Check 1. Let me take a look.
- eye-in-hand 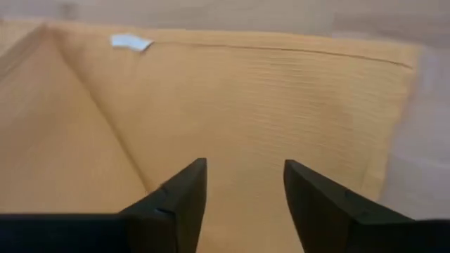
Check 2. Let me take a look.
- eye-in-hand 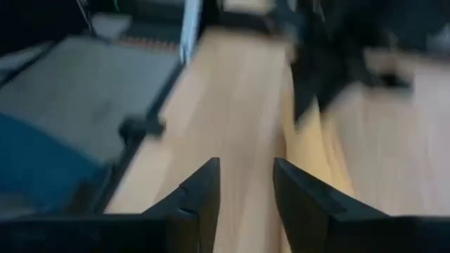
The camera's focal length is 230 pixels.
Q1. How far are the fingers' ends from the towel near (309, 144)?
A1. 0.151 metres

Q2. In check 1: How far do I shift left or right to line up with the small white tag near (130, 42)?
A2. left 0.115 metres

